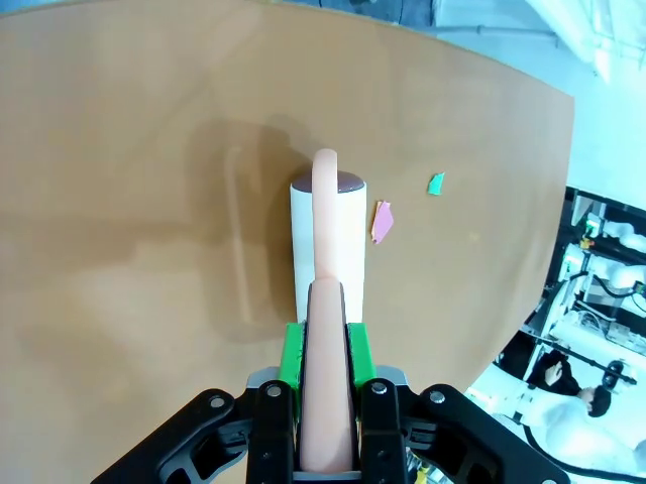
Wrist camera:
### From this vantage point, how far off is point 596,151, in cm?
111.7 cm.

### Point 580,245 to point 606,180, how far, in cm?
74.6 cm.

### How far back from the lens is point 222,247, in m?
0.192 m.

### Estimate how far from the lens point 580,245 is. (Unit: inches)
67.9 in.

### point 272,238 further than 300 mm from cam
No.

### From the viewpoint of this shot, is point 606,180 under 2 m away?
Yes.

